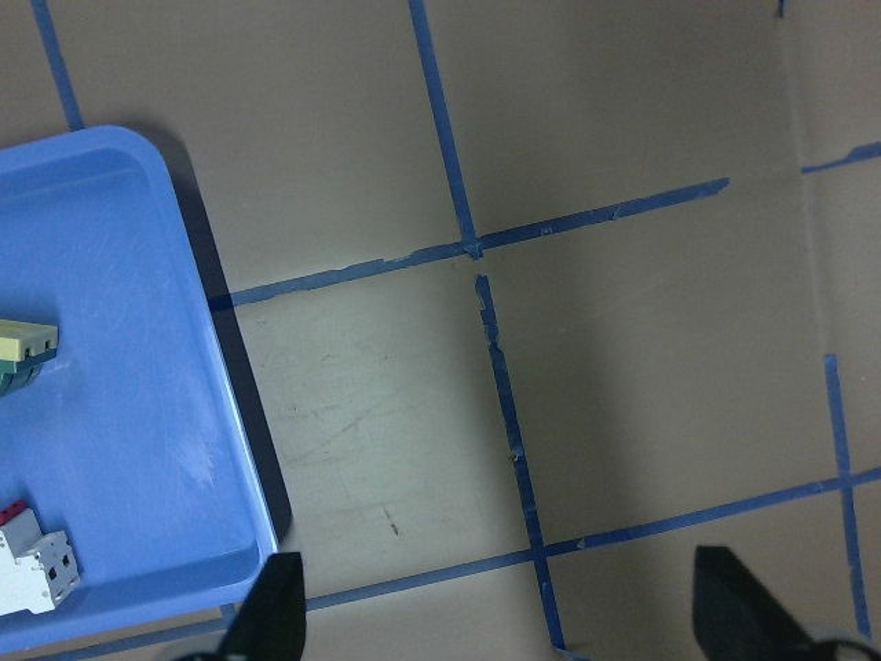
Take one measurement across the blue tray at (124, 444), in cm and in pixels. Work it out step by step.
Real size ≈ 33.7 cm
Edges: (137, 135), (137, 623)
Size in the image = 623 − 135 = 488 px
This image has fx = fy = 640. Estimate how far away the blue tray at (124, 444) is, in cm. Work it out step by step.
Distance from the camera = focal length × real size ÷ size in the image = 640 × 33.7 ÷ 488 = 44.2 cm
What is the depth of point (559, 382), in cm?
46.6
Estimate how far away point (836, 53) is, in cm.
43.5
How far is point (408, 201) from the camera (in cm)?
44.1
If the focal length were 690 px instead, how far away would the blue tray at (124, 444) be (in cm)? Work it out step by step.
Distance from the camera = focal length × real size ÷ size in the image = 690 × 33.7 ÷ 488 = 47.6 cm
